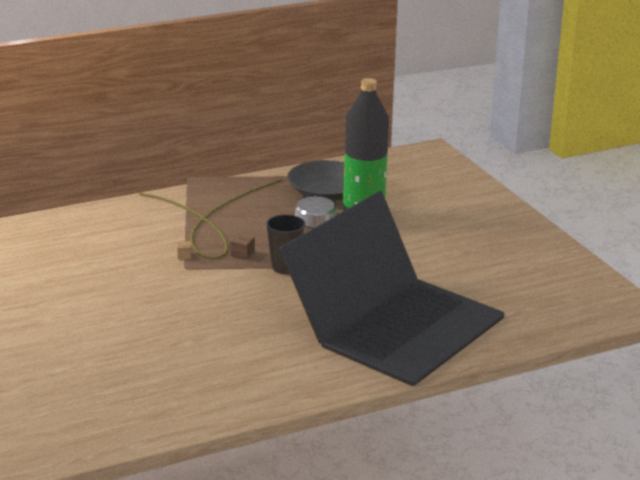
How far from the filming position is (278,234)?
2.76m

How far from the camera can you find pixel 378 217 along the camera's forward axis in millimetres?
2740

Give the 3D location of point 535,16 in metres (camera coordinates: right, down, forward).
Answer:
(0.744, -0.772, 4.967)

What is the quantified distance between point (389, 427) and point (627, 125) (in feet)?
6.62

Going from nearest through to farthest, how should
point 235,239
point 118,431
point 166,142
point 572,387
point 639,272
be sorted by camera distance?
point 118,431 → point 235,239 → point 166,142 → point 572,387 → point 639,272

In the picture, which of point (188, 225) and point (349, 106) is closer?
point (188, 225)

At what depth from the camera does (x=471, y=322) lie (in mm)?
2644

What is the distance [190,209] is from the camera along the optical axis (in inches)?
119.63

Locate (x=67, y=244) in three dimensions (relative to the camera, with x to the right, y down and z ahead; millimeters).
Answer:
(-510, 9, 2907)

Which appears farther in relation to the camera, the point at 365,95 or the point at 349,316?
the point at 365,95

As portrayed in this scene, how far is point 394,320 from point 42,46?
3.534 ft

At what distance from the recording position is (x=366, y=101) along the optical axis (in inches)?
113.49

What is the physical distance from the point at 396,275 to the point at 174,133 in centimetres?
88.0

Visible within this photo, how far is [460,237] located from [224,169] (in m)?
0.77

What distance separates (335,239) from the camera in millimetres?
2647

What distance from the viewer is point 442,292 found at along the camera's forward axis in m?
2.74

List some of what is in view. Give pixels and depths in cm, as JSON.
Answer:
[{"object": "block", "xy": [242, 246], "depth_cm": 284.6}, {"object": "cup", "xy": [282, 235], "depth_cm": 275.9}]

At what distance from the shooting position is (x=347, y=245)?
2667 millimetres
